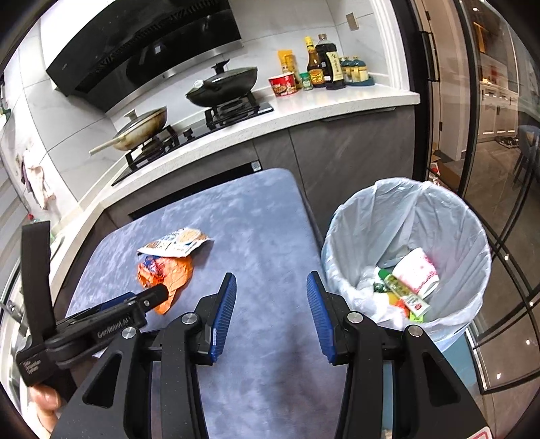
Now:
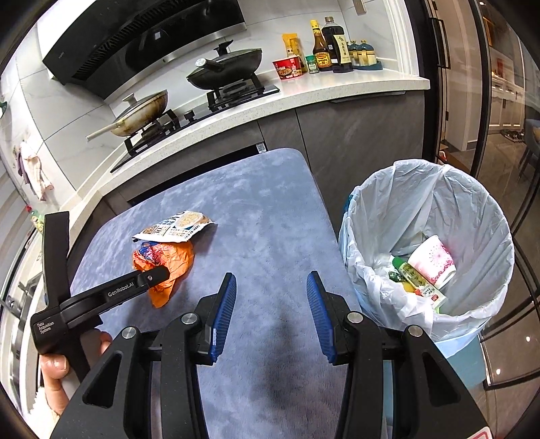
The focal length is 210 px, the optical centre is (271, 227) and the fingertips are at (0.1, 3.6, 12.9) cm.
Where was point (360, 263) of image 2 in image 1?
[337, 276]
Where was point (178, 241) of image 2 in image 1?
[179, 256]
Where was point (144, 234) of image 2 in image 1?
[148, 249]
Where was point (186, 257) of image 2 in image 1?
[185, 269]
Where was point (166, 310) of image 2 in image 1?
[167, 316]
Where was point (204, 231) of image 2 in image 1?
[202, 247]
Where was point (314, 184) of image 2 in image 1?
[301, 203]
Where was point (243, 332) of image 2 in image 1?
[235, 335]
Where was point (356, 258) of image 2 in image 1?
[333, 271]
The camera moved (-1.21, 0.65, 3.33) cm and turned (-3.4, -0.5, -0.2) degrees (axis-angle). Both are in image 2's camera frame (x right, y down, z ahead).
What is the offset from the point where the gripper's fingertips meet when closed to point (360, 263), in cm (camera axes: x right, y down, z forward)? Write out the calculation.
Same point in image 1: (337, 276)
Lens distortion: too large to triangulate
Depth by eye ≈ 18.7 cm
Right of the camera ≈ 8.6 cm
Down from the camera ≈ 3.5 cm
Offset = (right, down, depth) - fingertips = (8.6, 3.5, 18.7) - (0.1, 3.6, 12.9) = (8.5, -0.1, 5.8) cm
Is that point where the fingertips would close? no
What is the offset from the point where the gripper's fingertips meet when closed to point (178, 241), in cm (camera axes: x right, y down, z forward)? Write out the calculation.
Same point in image 1: (179, 256)
Lens distortion: small
Without the rotation = (179, 256) rotated by (3.4, 0.5, 0.2) degrees = (182, 243)
Disparity in x = 182 - 178 = 4 px, too small to triangulate
Depth by eye ≈ 24.4 cm
Right of the camera ≈ -11.5 cm
Down from the camera ≈ 1.8 cm
Offset = (right, down, depth) - fingertips = (-11.5, 1.8, 24.4) - (0.1, 3.6, 12.9) = (-11.6, -1.8, 11.5) cm
Is that point where the fingertips would close? no
